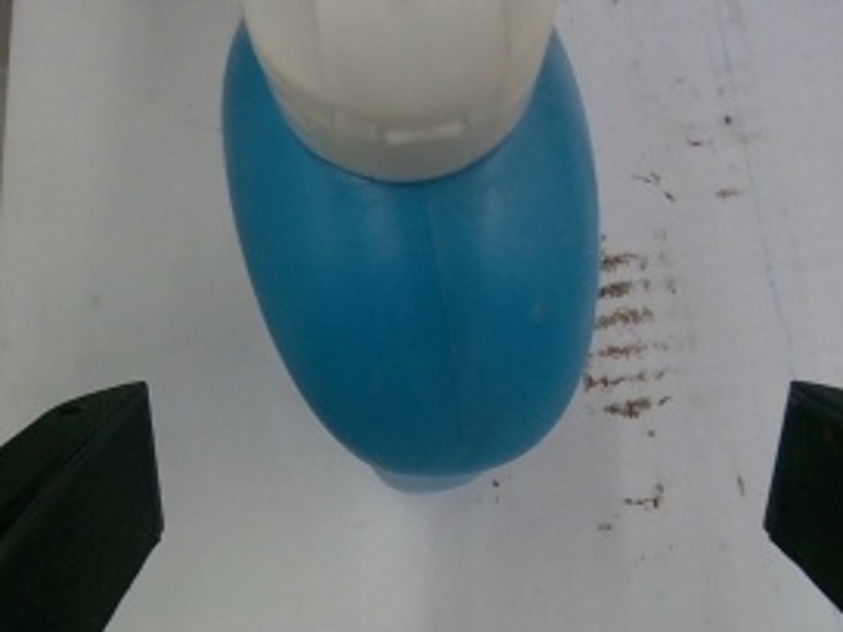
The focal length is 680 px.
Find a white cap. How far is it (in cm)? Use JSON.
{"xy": [401, 75], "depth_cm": 6.4}
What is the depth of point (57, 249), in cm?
26.5
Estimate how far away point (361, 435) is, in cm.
9.6
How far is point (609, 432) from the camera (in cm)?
24.6
